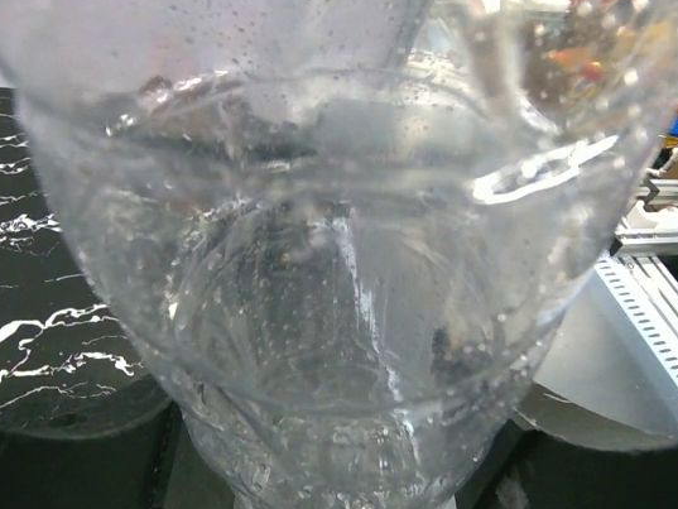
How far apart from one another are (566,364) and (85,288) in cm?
52.4

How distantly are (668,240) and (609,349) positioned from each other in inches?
9.47

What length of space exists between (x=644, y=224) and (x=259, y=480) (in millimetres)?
828

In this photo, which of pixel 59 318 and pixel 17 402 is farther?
pixel 59 318

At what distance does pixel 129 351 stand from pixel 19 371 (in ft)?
0.286

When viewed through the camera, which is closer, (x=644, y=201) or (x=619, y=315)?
(x=619, y=315)

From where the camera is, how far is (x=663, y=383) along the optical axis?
0.558 meters

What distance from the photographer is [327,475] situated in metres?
0.063

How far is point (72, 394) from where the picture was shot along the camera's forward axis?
416 millimetres

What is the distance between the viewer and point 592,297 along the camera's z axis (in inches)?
24.84

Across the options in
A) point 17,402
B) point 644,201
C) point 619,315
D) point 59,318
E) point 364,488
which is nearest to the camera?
point 364,488

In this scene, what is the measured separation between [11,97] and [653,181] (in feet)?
3.149

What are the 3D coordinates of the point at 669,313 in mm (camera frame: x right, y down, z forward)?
(439, 79, 631)

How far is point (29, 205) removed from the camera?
0.546 metres

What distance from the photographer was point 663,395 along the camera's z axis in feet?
1.803

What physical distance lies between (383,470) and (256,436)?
0.056 ft

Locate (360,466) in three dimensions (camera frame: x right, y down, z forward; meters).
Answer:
(0.003, 0.027, 0.062)

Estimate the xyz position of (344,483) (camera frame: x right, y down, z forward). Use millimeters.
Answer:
(1, 30, 63)

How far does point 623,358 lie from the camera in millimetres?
575

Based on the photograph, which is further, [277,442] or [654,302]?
[654,302]

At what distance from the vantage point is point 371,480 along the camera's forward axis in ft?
0.206

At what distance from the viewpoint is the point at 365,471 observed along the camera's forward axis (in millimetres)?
62

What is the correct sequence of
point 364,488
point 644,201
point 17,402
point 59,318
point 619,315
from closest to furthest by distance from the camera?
point 364,488 < point 17,402 < point 59,318 < point 619,315 < point 644,201
